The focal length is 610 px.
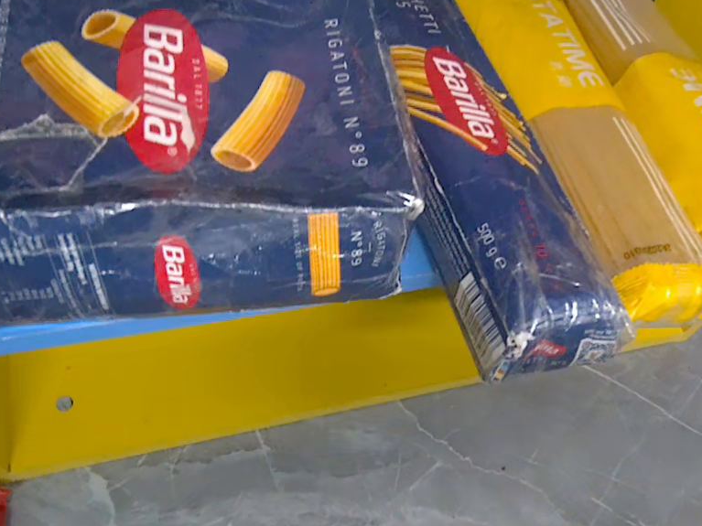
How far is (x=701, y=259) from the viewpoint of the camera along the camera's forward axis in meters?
0.296

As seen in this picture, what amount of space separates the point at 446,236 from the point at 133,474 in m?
0.240

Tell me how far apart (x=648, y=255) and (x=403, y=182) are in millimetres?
131

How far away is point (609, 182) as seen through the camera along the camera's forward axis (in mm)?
318

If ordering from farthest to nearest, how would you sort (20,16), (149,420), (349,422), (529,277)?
(349,422) → (149,420) → (20,16) → (529,277)

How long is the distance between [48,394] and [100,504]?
73 mm

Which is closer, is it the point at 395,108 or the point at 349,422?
the point at 395,108

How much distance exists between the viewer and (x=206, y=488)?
376 millimetres

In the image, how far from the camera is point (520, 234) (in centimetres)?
27.2

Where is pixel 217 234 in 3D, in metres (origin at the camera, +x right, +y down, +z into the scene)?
(-0.051, -0.009, 0.239)

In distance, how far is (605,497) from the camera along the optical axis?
401 mm

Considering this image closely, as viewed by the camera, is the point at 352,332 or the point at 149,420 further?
the point at 352,332

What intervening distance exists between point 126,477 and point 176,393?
0.056 metres

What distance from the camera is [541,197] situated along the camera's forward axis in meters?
0.290

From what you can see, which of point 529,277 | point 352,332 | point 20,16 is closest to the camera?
point 529,277

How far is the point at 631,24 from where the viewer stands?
398 millimetres

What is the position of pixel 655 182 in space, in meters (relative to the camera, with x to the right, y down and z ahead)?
(0.161, -0.038, 0.322)

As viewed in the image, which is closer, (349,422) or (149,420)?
(149,420)

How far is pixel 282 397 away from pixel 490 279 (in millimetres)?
192

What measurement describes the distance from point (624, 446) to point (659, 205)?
0.195 m

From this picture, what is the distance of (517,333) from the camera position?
0.251 meters

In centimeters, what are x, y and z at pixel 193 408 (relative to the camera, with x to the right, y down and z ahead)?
(-10.1, 9.0, 39.4)

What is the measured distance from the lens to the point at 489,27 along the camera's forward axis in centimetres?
39.4
